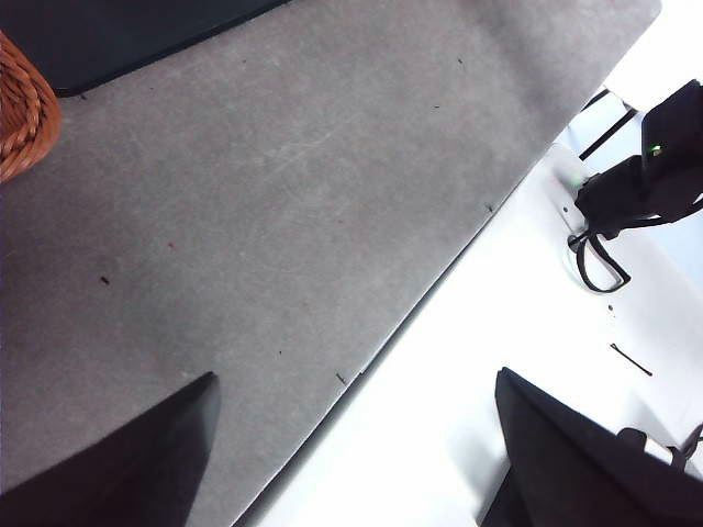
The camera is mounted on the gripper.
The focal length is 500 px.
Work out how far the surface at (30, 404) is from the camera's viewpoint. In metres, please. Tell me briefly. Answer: The distance between the lens and the surface at (30, 404) is 0.255 metres.
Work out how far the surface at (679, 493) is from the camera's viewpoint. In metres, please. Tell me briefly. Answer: The distance between the lens and the surface at (679, 493) is 0.071 metres.
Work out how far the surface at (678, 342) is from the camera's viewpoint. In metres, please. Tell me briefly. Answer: The distance between the lens and the surface at (678, 342) is 0.519 metres.
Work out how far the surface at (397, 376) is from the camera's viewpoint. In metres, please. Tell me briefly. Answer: The distance between the lens and the surface at (397, 376) is 0.359 metres.
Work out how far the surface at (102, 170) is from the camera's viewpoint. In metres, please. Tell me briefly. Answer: The distance between the lens and the surface at (102, 170) is 0.309 metres.
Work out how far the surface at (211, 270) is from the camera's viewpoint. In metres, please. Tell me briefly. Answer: The distance between the lens and the surface at (211, 270) is 0.320 metres.
